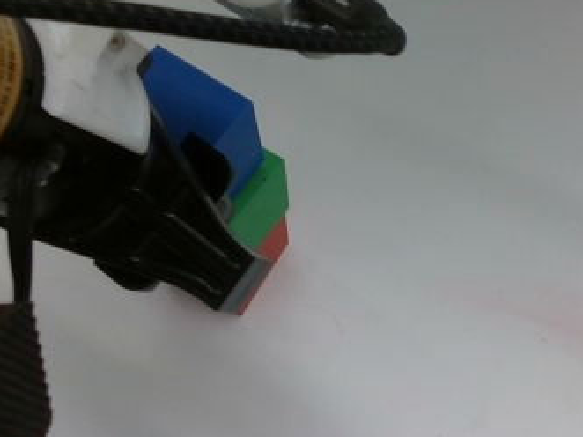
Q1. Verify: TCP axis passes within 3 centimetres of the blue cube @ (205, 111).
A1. no

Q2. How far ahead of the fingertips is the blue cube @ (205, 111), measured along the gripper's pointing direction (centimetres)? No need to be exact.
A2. about 21 centimetres

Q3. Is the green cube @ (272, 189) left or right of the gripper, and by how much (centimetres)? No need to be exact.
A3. 4 centimetres to the left

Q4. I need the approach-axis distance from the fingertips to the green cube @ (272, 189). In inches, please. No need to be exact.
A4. about 10 inches

